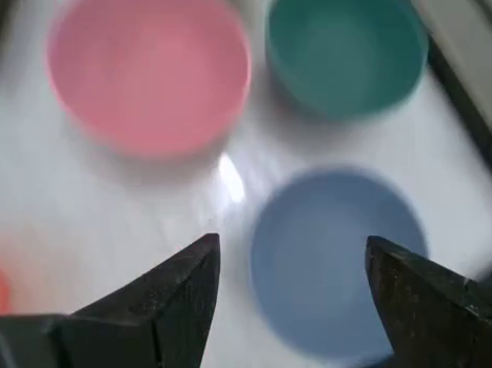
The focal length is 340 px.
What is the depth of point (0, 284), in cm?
26.7
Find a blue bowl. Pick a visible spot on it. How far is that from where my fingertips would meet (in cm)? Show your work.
Where the fingertips would meet: pixel (296, 249), depth ≈ 10.9 cm
Blue bowl: pixel (337, 262), depth ≈ 32.8 cm
Ahead = object depth - fingertip depth = 32.8 - 10.9 = 21.9 cm
Right of the fingertips ≈ 6.1 cm
Down from the fingertips ≈ 4.9 cm
Total distance = √(ahead² + right² + down²) = √(21.9² + 6.1² + 4.9²) = 23.3 cm
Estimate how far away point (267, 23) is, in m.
0.295
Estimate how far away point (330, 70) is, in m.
0.345
